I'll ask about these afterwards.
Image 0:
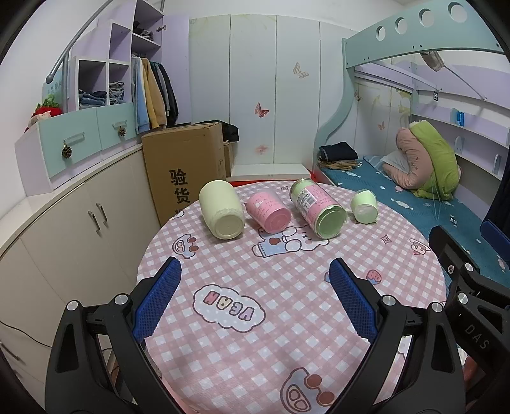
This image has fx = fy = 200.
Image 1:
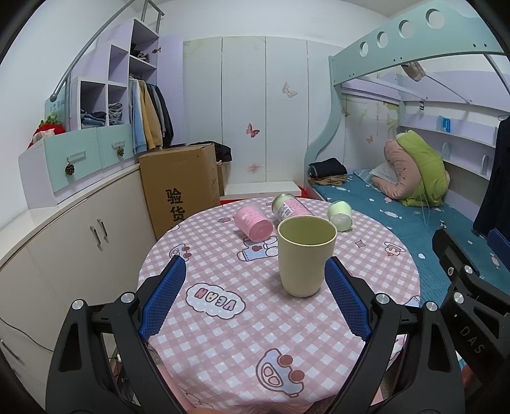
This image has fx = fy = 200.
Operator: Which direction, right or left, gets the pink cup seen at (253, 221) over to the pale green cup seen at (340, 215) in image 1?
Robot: right
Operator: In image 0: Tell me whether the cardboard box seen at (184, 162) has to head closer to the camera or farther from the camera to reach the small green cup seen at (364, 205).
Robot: closer
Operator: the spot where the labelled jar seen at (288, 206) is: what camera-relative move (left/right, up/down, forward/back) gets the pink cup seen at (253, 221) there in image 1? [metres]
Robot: right: 0.074 meters, up: 0.030 meters, forward: 0.027 meters
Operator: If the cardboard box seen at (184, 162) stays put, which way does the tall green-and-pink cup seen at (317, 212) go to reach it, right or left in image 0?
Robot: left
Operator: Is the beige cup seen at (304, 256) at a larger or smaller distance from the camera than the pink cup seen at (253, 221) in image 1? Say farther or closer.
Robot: closer
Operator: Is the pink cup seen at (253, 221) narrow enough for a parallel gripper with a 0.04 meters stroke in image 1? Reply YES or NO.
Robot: NO
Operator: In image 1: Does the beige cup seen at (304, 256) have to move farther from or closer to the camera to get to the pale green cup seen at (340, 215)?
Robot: farther
